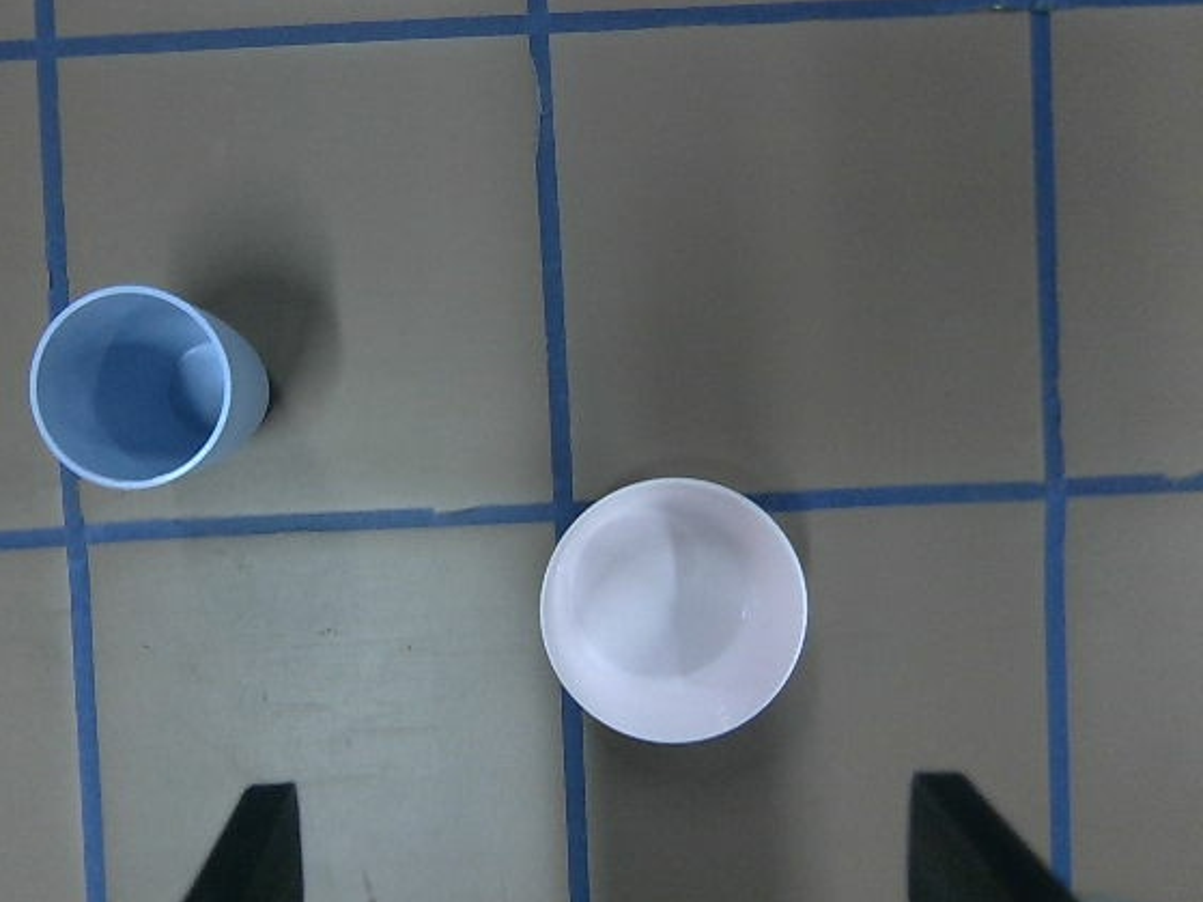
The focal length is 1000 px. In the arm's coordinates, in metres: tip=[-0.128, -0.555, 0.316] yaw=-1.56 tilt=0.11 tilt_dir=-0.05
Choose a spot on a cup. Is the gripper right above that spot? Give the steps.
Cup: pixel (149, 390)
Where the gripper would land: (550, 567)
Gap right in the picture ≈ -0.185 m
Gap up in the picture ≈ 0.084 m
Picture right, in the arm's axes = (cos(yaw), sin(yaw)) = (cos(-1.56), sin(-1.56)) = (0.011, -1.000)
Picture up, in the arm's axes = (-sin(yaw), cos(yaw)) = (1.000, 0.011)
Move = gap right × picture right + gap up × picture up = -0.185 × (0.011, -1.000) + 0.084 × (1.000, 0.011) = (0.082, 0.186) m
Target = tip + move = (-0.128, -0.555) + (0.082, 0.186) = (-0.046, -0.369) m
Distance to move = √(0.082² + 0.186²) = 0.203 m
Lined up (within 0.02 m)? 0.203 ≥ 0.02, so no
